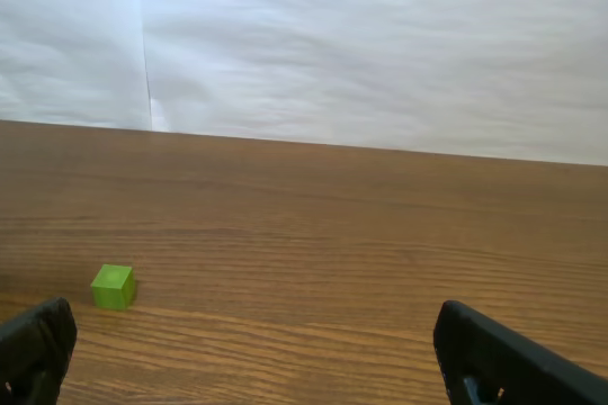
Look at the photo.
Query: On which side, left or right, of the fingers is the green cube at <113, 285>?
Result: Left
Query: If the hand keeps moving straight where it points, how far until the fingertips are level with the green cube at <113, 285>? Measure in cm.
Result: 16.0 centimeters
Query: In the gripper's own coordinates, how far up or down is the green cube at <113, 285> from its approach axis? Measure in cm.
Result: Down 12.6 centimeters
